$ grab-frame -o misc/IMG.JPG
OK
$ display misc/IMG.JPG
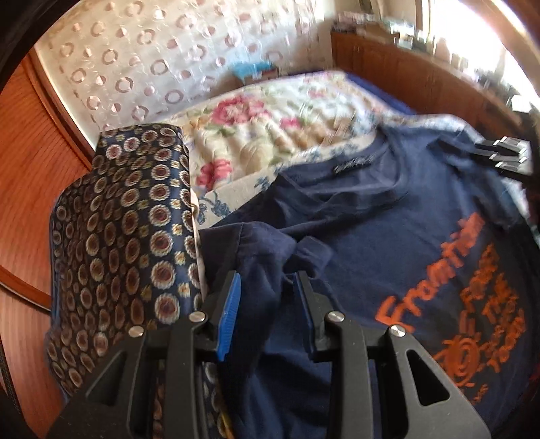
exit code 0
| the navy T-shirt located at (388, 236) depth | 16.9 centimetres |
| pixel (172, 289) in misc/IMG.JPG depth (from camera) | 10.4 centimetres |
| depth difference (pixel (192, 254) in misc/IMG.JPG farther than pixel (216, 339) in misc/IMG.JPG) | 6.0 centimetres |
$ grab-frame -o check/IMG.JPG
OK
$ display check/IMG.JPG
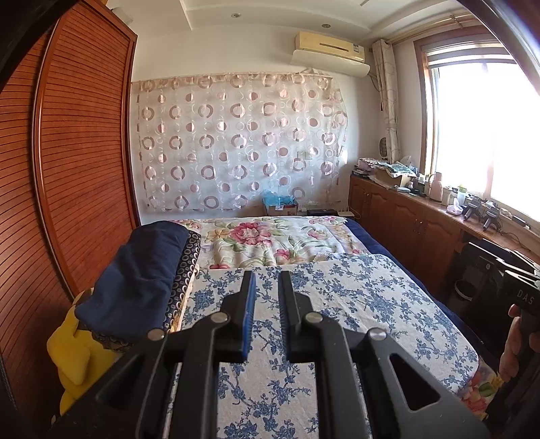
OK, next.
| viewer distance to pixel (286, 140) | 200.1 centimetres |
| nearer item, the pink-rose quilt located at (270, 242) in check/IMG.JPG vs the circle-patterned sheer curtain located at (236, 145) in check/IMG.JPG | The pink-rose quilt |
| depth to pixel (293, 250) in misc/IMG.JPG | 15.6 centimetres |
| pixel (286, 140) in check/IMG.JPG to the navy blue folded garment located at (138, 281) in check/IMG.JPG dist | 198.8 centimetres |
